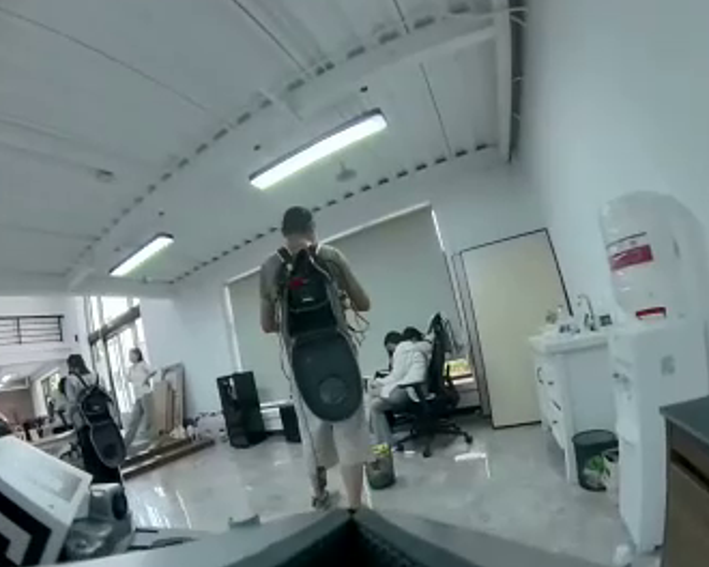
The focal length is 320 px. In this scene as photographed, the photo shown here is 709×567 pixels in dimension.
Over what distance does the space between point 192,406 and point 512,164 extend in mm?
5924

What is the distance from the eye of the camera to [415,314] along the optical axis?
3939 millimetres

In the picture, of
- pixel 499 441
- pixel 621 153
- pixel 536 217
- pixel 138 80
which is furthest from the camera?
pixel 536 217

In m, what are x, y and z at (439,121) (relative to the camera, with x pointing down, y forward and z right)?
(-1.611, 3.071, 0.819)

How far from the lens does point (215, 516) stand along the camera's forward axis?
1932 mm

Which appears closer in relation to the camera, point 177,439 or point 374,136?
point 374,136

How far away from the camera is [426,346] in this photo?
296.8cm

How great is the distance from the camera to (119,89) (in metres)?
1.77

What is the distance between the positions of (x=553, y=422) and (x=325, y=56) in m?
2.91

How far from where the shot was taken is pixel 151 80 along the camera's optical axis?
5.991 feet

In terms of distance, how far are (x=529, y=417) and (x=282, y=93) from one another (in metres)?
3.47

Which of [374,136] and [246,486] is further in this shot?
[374,136]

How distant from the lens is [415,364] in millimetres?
2863

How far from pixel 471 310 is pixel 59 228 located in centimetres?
447.7

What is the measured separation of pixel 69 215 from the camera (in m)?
2.72

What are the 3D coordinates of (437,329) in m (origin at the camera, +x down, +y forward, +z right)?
(0.392, 2.758, 0.725)

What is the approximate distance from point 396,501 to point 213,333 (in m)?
4.08

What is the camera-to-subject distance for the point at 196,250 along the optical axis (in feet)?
14.82

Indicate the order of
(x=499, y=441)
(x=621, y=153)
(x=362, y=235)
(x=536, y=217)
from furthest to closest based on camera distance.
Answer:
(x=362, y=235), (x=536, y=217), (x=499, y=441), (x=621, y=153)

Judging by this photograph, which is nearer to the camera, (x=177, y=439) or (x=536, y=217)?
(x=536, y=217)

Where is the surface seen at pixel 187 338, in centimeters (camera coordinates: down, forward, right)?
(85.8, 508.2, -283.3)

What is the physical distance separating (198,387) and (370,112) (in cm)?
475.5

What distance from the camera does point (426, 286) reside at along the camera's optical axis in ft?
12.92
